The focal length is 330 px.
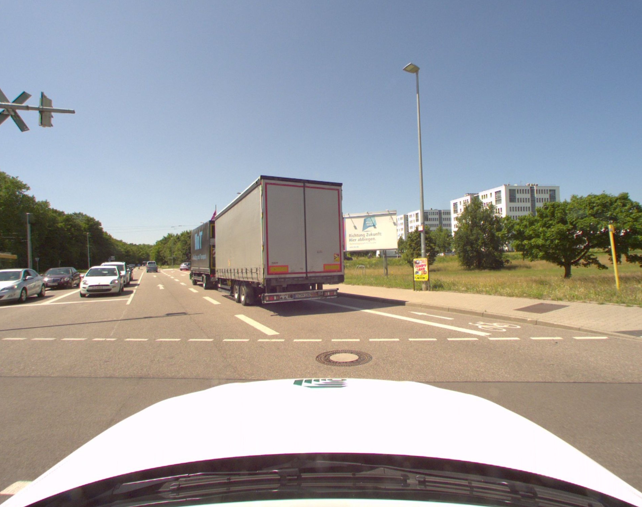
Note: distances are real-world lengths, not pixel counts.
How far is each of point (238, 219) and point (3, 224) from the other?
7929cm

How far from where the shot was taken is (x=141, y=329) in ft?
24.7

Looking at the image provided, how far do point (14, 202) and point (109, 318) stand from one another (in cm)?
8244

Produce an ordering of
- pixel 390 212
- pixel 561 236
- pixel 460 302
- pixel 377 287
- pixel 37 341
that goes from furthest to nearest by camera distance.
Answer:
pixel 390 212, pixel 561 236, pixel 377 287, pixel 460 302, pixel 37 341

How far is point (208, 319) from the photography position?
866 centimetres

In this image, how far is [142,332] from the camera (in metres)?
7.23

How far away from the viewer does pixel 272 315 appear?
8943 millimetres

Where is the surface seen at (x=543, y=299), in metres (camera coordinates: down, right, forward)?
(1.24, 6.08, 9.02)

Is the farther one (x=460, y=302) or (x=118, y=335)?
(x=460, y=302)

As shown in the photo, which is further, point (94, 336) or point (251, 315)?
point (251, 315)

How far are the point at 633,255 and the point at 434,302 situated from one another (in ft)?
78.5

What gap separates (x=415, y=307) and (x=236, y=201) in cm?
675

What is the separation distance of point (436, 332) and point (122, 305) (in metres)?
11.5

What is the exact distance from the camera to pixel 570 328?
6.37 metres

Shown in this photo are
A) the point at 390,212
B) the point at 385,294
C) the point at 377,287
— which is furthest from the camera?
the point at 390,212

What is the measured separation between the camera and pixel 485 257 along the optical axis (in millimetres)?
59485

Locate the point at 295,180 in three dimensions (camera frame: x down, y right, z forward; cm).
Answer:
(-197, -70, 882)

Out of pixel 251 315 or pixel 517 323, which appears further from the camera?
pixel 251 315

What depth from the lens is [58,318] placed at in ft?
30.8

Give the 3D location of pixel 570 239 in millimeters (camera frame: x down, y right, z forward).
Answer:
(-952, 17643, 23337)

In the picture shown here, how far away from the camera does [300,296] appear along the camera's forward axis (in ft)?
30.0

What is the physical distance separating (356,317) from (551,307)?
15.6 feet

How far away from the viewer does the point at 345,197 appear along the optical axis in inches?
380
